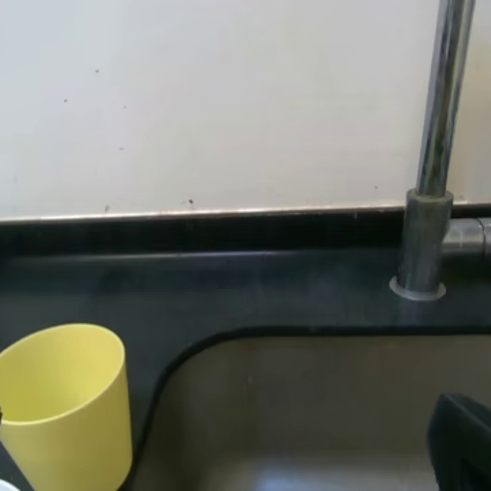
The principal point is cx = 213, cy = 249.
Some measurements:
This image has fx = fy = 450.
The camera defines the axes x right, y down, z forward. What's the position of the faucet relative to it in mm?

(191, -10, 377)

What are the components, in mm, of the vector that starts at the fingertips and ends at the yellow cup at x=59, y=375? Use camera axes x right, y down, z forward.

(-93, 45, 168)

